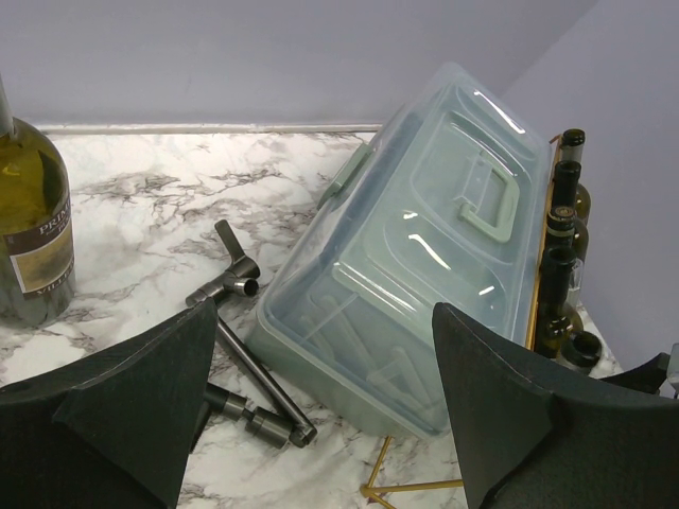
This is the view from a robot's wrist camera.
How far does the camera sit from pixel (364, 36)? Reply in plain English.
It's about 56.7 cm away.
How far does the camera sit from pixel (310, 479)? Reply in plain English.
It's about 41.8 cm away.
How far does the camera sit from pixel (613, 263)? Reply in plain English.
It's about 79.1 cm away.
